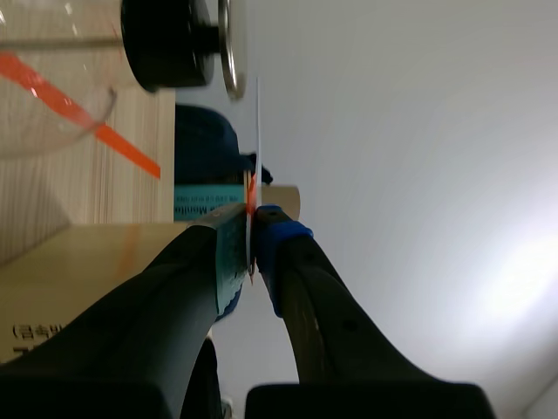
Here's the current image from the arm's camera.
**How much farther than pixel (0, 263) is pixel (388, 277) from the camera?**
123.8 cm

